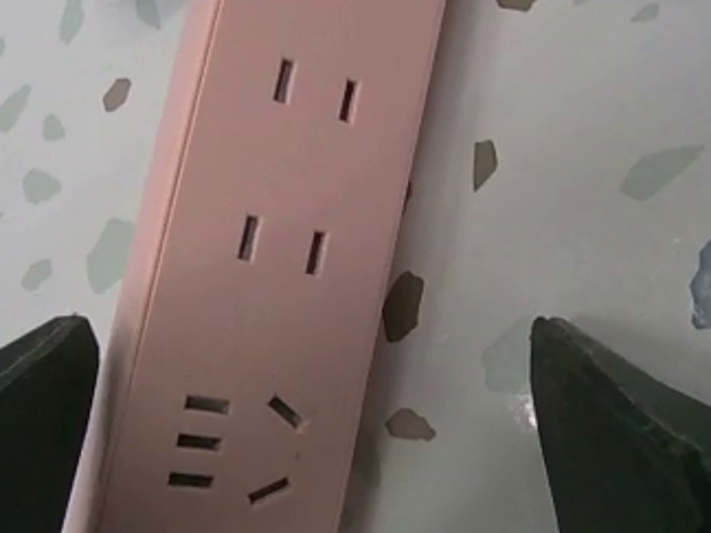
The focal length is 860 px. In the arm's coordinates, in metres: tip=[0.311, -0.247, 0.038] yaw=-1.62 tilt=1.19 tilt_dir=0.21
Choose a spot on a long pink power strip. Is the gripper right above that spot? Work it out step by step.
Long pink power strip: at (216, 472)
Going straight down, the gripper lands at: (318, 337)
Gap right in the picture ≈ -0.014 m
Gap up in the picture ≈ -0.023 m
Picture right, in the arm's axes = (cos(yaw), sin(yaw)) = (cos(-1.62), sin(-1.62)) = (-0.049, -0.999)
Picture up, in the arm's axes = (-sin(yaw), cos(yaw)) = (0.999, -0.049)
Move = gap right × picture right + gap up × picture up = -0.014 × (-0.049, -0.999) + (-0.023) × (0.999, -0.049) = (-0.022, 0.015) m
Goal = tip + move = (0.311, -0.247) + (-0.022, 0.015) = (0.289, -0.232) m
Distance to move = √((-0.022)² + 0.015²) = 0.027 m
Lined up (within 0.02 m)? 0.027 ≥ 0.02, so no
